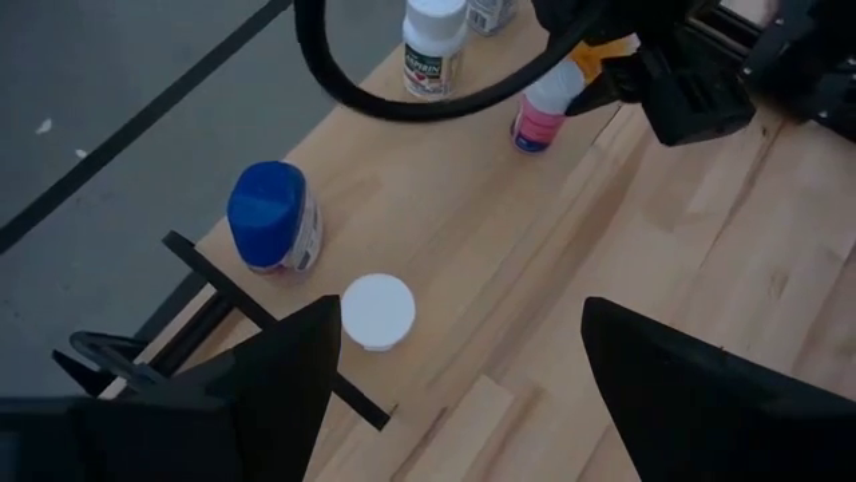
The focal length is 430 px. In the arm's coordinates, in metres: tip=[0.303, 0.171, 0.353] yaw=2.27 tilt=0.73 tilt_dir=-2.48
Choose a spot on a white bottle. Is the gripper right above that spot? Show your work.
White bottle: at (435, 72)
Where the gripper would land: (431, 396)
Gap right in the picture ~ -0.002 m
Gap up in the picture ~ 0.237 m
Picture right, in the arm's axes = (cos(yaw), sin(yaw)) = (cos(2.27), sin(2.27)) = (-0.644, 0.765)
Picture up, in the arm's axes = (-sin(yaw), cos(yaw)) = (-0.765, -0.644)
Move = gap right * picture right + gap up * picture up = -0.002 * (-0.644, 0.765) + 0.237 * (-0.765, -0.644) = (-0.180, -0.154) m
Target = tip + move = (0.303, 0.171) + (-0.180, -0.154) = (0.123, 0.017) m
Length of the move = sqrt((-0.180)**2 + (-0.154)**2) = 0.237 m
Lined up (within 0.02 m)? 0.237 >= 0.02, so no
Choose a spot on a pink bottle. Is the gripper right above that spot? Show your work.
Pink bottle: at (549, 95)
Where the gripper would land: (431, 396)
Gap right in the picture ~ 0.076 m
Gap up in the picture ~ 0.187 m
Picture right, in the arm's axes = (cos(yaw), sin(yaw)) = (cos(2.27), sin(2.27)) = (-0.644, 0.765)
Picture up, in the arm's axes = (-sin(yaw), cos(yaw)) = (-0.765, -0.644)
Move = gap right * picture right + gap up * picture up = 0.076 * (-0.644, 0.765) + 0.187 * (-0.765, -0.644) = (-0.192, -0.062) m
Target = tip + move = (0.303, 0.171) + (-0.192, -0.062) = (0.111, 0.109) m
Length of the move = sqrt((-0.192)**2 + (-0.062)**2) = 0.202 m
Lined up (within 0.02 m)? 0.202 >= 0.02, so no
